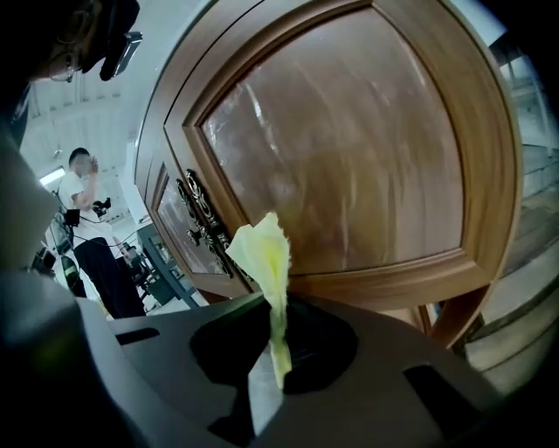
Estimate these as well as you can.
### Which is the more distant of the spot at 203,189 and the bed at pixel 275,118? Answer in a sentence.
This photo doesn't show any bed.

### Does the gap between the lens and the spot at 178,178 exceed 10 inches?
no

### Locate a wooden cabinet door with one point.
350,149

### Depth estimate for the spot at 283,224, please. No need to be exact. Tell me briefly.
4 inches or so.

